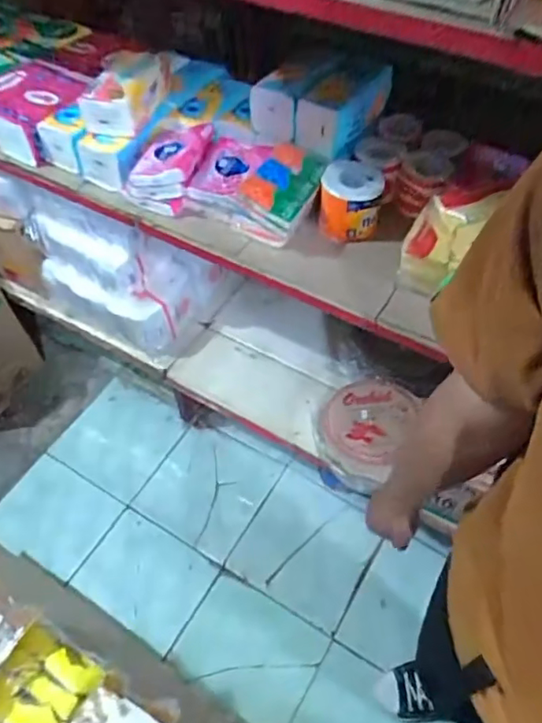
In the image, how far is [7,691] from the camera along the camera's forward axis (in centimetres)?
86.9

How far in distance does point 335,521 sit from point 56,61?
1.17 metres

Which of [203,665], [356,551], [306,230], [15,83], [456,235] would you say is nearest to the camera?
[456,235]

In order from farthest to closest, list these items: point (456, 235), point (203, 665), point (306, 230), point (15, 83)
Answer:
point (203, 665)
point (15, 83)
point (306, 230)
point (456, 235)

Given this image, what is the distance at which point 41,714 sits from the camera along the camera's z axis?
859mm

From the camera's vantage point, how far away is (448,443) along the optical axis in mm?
517

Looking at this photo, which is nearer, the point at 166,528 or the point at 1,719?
the point at 1,719

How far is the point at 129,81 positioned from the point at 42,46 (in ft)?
1.06

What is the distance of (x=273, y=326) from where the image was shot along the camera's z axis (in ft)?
4.50

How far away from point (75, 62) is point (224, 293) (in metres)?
0.58

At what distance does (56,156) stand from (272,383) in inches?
24.99

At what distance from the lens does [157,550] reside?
53.68 inches

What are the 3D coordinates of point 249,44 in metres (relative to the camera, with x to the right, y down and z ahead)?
(-0.039, -0.573, 1.041)

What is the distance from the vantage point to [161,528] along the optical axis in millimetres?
1394

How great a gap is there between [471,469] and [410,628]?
0.82 meters

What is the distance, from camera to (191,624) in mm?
1255

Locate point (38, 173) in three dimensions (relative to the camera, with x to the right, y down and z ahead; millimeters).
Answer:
(-430, -349, 1069)

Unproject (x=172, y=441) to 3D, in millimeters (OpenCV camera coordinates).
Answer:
(-256, 209, 1506)

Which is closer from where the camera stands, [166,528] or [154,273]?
[154,273]

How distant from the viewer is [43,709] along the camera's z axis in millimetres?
865

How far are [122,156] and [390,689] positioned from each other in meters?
1.15

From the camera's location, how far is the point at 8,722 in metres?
0.85

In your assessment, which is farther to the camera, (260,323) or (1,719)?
(260,323)
